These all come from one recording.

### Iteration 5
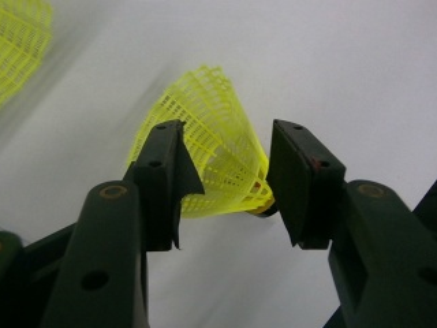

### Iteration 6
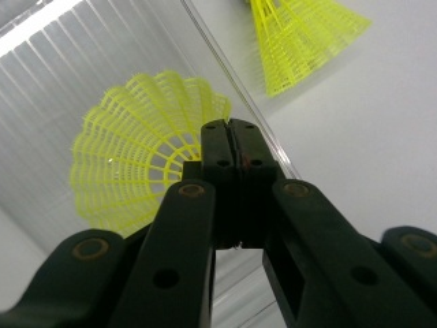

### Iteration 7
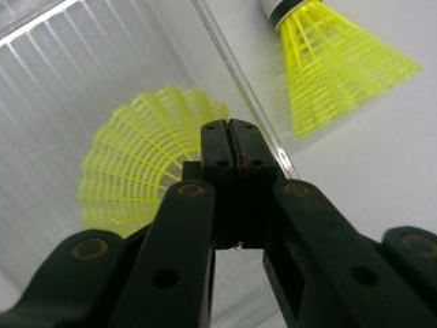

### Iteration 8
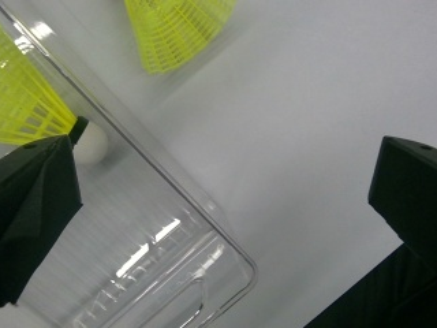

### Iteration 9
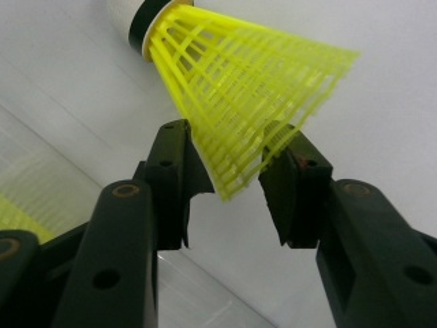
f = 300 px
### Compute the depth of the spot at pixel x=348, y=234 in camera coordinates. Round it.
6 centimeters.

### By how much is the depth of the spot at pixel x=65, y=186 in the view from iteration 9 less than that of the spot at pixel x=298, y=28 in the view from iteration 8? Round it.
7 centimeters.

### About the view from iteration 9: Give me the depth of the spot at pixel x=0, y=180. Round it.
13 centimeters.

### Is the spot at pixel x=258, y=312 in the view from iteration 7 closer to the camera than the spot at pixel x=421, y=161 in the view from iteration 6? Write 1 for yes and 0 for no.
1

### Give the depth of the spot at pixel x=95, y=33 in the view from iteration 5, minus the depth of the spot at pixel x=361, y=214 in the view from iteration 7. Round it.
-8 centimeters.

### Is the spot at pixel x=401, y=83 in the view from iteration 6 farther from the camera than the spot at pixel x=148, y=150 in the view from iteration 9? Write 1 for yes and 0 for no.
1

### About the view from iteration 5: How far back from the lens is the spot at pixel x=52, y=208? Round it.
13 centimeters.

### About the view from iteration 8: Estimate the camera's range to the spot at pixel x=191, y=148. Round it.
20 centimeters.

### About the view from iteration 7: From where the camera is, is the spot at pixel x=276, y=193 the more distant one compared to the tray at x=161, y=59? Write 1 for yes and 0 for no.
0

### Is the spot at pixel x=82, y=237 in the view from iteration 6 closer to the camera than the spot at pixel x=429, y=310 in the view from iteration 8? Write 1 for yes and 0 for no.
1

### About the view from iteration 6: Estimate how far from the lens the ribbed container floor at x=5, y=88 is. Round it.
17 centimeters.

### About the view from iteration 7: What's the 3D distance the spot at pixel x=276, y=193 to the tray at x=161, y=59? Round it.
11 centimeters.

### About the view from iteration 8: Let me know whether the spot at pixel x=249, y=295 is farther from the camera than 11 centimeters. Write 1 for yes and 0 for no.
1

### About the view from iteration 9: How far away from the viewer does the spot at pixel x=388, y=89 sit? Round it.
14 centimeters.

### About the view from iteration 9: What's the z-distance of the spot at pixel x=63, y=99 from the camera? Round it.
12 centimeters.

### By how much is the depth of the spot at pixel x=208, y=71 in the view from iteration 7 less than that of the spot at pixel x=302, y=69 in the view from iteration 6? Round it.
4 centimeters.

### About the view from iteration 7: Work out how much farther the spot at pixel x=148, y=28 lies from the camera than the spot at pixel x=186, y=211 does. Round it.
8 centimeters.

